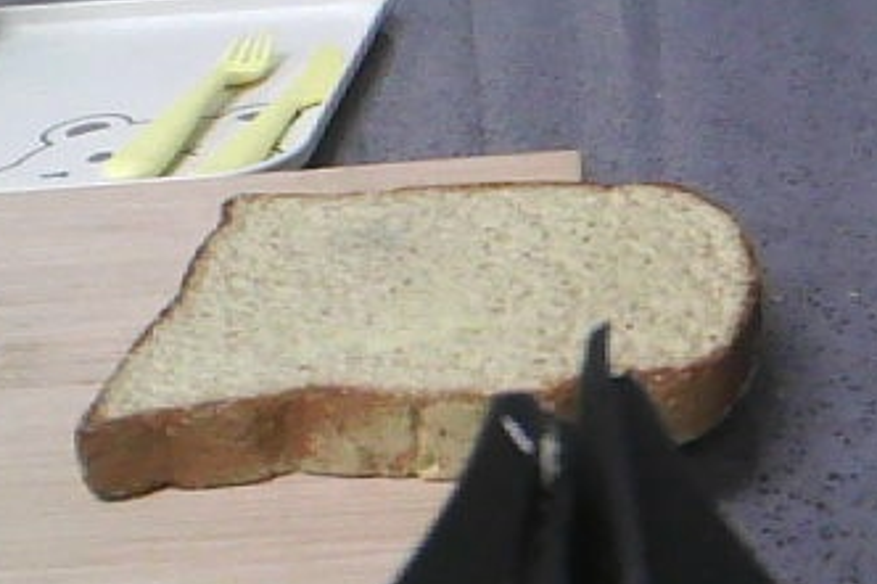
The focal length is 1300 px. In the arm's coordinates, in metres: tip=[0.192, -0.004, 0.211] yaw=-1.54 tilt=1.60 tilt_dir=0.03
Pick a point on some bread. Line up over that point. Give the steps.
Bread: pixel (339, 334)
Spot straight below the gripper: below the picture
Offset right in the picture ≈ -0.058 m
Offset up in the picture ≈ 0.159 m
Picture right, in the arm's axes = (cos(yaw), sin(yaw)) = (cos(-1.54), sin(-1.54)) = (0.031, -1.000)
Picture up, in the arm's axes = (-sin(yaw), cos(yaw)) = (1.000, 0.031)
Move = offset right * picture right + offset up * picture up = -0.058 * (0.031, -1.000) + 0.159 * (1.000, 0.031) = (0.157, 0.063) m
Goal = tip + move = (0.192, -0.004) + (0.157, 0.063) = (0.349, 0.059) m
Length of the move = sqrt(0.157^2 + 0.063^2) = 0.169 m
Lined up already (within 0.02 m)? 0.169 >= 0.02, so no
